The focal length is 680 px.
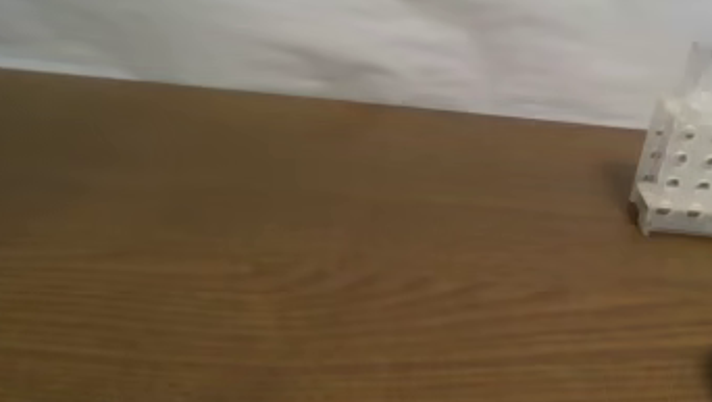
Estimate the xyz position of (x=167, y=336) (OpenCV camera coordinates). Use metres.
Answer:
(-0.095, 0.070, 0.364)

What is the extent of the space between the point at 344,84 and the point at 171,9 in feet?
0.53

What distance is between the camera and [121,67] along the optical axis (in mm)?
655

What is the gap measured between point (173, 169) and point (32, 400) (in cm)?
21.9

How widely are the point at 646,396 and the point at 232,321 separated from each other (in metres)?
0.22

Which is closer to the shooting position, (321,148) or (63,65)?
(321,148)

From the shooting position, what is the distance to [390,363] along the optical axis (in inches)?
13.68

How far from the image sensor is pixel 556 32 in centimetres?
58.1

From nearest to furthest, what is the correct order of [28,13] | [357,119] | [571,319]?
[571,319] < [357,119] < [28,13]

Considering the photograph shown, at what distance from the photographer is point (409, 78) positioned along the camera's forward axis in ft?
2.05

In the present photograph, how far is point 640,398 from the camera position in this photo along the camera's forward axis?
327 mm

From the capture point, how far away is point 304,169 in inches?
20.54

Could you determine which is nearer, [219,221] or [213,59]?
[219,221]

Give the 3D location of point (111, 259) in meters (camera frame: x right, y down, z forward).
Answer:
(-0.141, 0.034, 0.420)

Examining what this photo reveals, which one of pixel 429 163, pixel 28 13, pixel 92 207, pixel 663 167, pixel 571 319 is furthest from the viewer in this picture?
pixel 28 13

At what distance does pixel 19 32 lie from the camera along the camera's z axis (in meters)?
0.65

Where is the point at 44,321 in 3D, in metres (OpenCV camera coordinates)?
(-0.158, 0.062, 0.373)

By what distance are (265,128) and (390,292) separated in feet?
0.77

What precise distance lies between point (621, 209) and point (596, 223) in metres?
0.03

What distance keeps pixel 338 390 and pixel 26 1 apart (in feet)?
1.60

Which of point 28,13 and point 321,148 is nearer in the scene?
point 321,148

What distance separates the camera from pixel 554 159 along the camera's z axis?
55.1 cm

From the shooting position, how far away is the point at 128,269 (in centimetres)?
41.2
